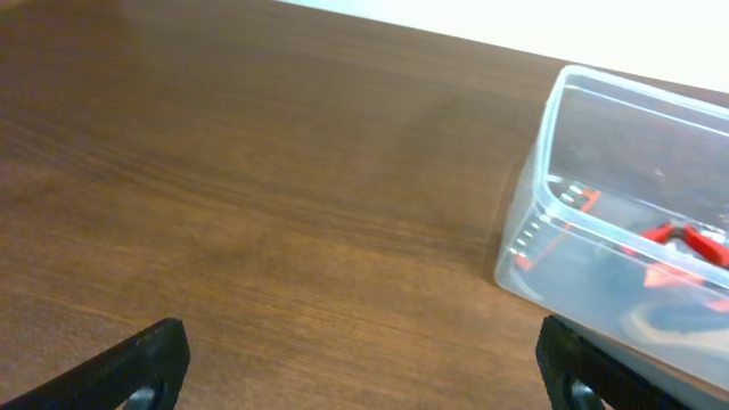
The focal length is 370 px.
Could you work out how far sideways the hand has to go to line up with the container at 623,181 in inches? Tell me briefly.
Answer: 9.6 in to the right, roughly.
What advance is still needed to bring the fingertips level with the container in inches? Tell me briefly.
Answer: I'd say 9.9 in.
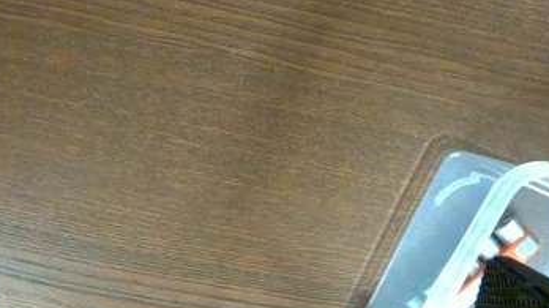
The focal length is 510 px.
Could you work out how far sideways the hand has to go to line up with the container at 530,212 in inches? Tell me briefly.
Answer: 6.9 in to the right, roughly.
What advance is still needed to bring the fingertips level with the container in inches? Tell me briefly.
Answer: I'd say 7.0 in.
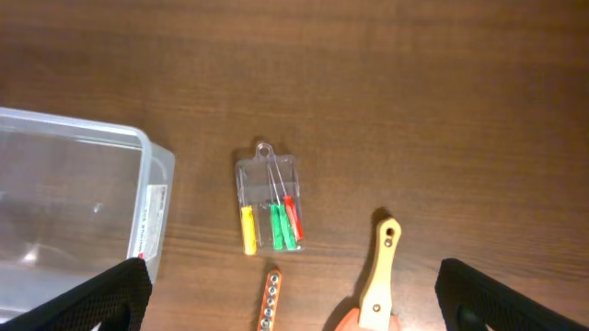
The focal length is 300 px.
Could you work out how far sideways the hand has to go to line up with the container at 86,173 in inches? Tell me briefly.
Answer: 10.1 in to the left, roughly.
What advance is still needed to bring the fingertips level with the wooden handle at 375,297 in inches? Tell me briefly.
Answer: I'd say 7.0 in.
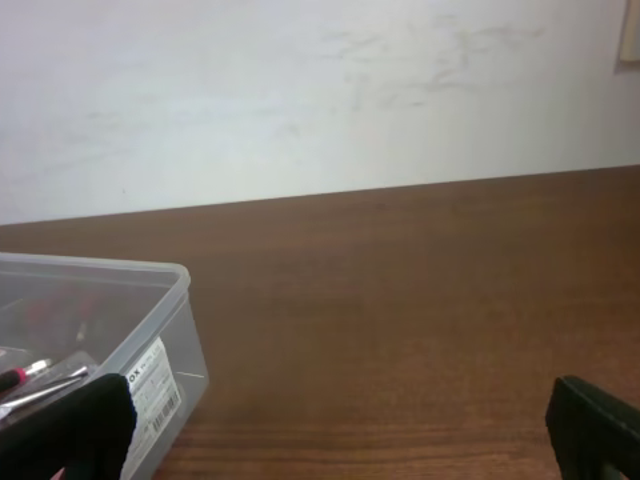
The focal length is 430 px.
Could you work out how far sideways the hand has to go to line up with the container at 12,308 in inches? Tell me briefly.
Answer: 10.8 in to the left, roughly.
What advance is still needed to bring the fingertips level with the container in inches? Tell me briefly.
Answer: I'd say 9.0 in.
